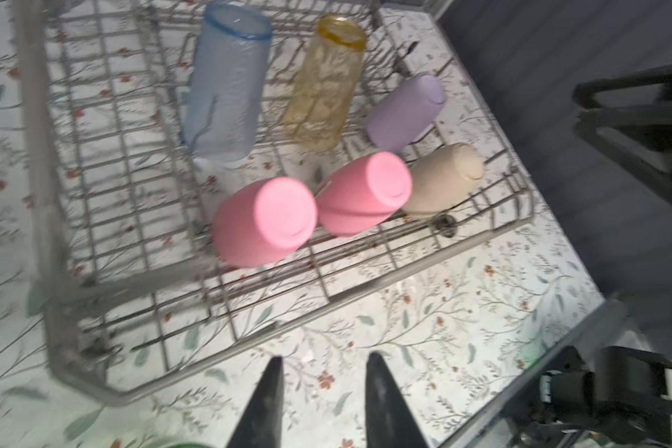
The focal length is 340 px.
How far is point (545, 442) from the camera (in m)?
0.450
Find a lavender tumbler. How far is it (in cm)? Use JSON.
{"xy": [408, 109], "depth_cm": 47.2}
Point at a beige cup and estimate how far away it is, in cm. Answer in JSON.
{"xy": [445, 173], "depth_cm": 42.6}
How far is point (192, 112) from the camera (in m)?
0.366
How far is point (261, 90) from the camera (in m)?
0.368
